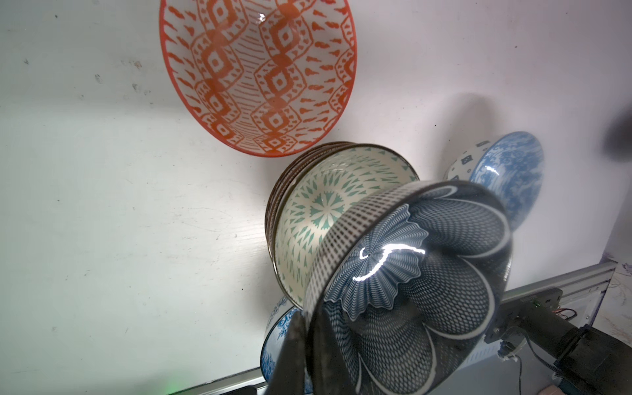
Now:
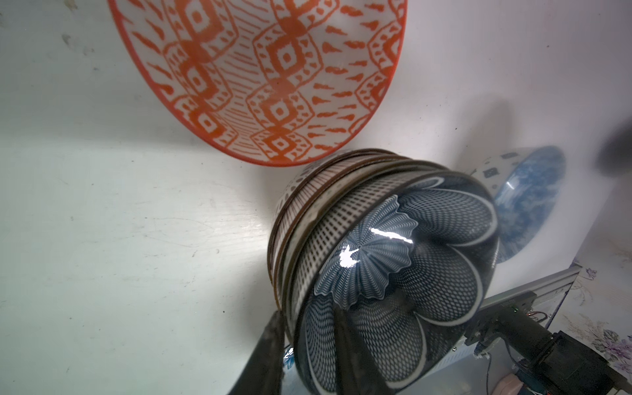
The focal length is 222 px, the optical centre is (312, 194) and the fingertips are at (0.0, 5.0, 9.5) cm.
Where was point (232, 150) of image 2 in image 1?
[239, 147]
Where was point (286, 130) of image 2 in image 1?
[280, 133]
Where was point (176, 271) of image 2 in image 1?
[204, 251]
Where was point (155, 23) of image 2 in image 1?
[190, 70]
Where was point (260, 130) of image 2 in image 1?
[261, 134]
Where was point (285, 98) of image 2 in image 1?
[280, 111]
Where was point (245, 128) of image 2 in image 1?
[250, 134]
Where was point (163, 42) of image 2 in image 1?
[194, 81]
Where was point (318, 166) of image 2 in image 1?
[303, 158]
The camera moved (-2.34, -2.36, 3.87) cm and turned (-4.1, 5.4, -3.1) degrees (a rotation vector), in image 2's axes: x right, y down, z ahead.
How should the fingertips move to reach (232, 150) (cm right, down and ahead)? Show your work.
Match in image 1: (239, 147)
Lens distortion: small
Corrected for the turn = (239, 147) rotated by (4.1, -5.4, 3.1) degrees = (217, 123)
Parallax in y = 123 - 150 = -27 px
Pixels from centre = 123 - 194 = -71 px
Depth = (focal length * move down - pixels from centre * move ahead) / parallax = (222 * (-2.36) - (-71) * 3.87) / (-27) = (-523.92 - (-274.77)) / (-27) = -249.15 / (-27) = 9.2 cm
Right of the camera = (x - centre x) * depth / focal length = (232 - 312) * 9.2 / 222 = -3.3 cm
Down from the camera = (y - centre y) * depth / focal length = (150 - 194) * 9.2 / 222 = -1.8 cm
Offset = (right, down, depth) - fingertips = (-3.3, -1.8, 9.2) - (0.0, 5.0, 9.5) = (-3.3, -6.8, -0.3) cm
Is that point where the fingertips would close? no
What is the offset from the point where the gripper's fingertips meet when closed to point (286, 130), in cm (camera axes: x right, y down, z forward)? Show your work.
Match in image 1: (280, 133)
Lens distortion: small
Corrected for the turn = (280, 133) rotated by (4.1, -5.4, 3.1) degrees = (261, 112)
Parallax in x = 261 - 286 = -25 px
Pixels from centre = 261 - 312 = -51 px
Depth = (focal length * move right - pixels from centre * move ahead) / parallax = (222 * (-2.34) - (-51) * 3.87) / (-25) = (-519.48 - (-197.37)) / (-25) = -322.11 / (-25) = 12.9 cm
Right of the camera ≈ -1.5 cm
Down from the camera ≈ -3.5 cm
Offset = (right, down, depth) - fingertips = (-1.5, -3.5, 12.9) - (0.0, 5.0, 9.5) = (-1.5, -8.5, 3.4) cm
Is that point where the fingertips would close? no
